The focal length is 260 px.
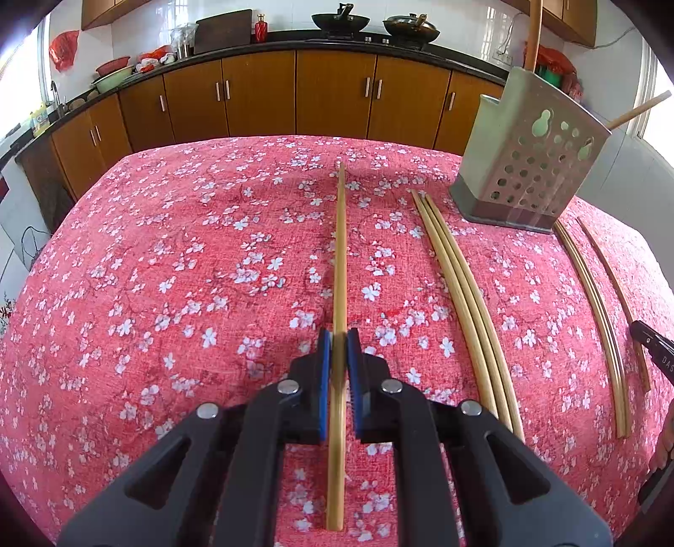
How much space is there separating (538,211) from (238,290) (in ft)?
0.858

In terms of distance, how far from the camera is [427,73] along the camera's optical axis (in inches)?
34.66

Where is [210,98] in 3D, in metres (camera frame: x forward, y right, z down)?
(0.978, -0.634, -0.898)

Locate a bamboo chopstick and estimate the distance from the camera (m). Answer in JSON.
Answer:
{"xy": [341, 252], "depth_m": 0.156}

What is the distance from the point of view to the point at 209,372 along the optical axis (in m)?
0.107

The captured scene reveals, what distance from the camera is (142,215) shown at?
0.175 m

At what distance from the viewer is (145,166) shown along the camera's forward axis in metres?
0.233

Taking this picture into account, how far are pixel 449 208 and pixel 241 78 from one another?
1.260m

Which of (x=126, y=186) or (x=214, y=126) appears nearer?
(x=126, y=186)

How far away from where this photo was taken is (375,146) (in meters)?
0.271

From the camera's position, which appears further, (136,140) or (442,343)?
(136,140)

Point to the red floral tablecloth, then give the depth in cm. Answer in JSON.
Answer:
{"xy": [168, 274], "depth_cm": 14.1}

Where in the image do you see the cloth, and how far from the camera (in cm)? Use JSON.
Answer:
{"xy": [400, 294], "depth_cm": 14.4}

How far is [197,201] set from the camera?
0.187 meters

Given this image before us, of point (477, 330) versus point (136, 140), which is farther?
point (136, 140)

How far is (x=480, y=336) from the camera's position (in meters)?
0.125

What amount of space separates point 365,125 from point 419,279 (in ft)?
4.057

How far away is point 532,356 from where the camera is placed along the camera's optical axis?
0.394 ft

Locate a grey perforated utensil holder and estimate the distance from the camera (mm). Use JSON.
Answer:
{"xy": [535, 168], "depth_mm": 149}

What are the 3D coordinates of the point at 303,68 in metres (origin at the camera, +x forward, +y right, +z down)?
(0.898, -0.144, -0.944)

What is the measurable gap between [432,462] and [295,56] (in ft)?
4.331
